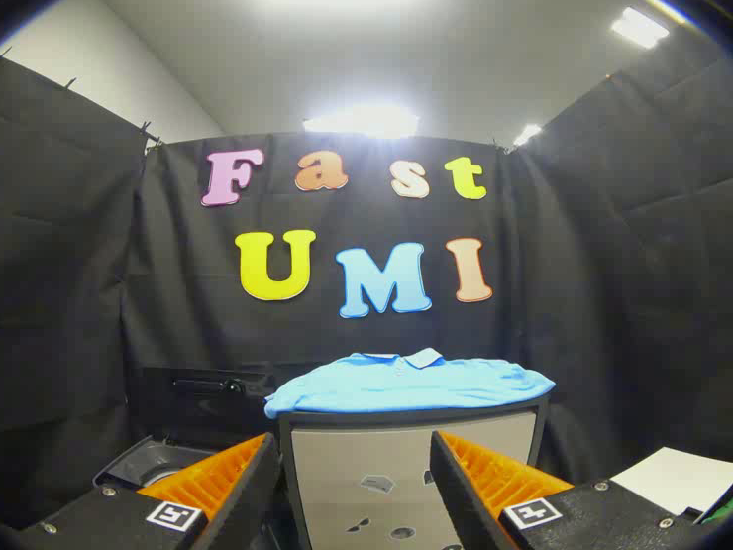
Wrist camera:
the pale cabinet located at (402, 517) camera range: 37 cm.
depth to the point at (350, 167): 139 cm.
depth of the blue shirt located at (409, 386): 48 cm.
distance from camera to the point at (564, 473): 78 cm.
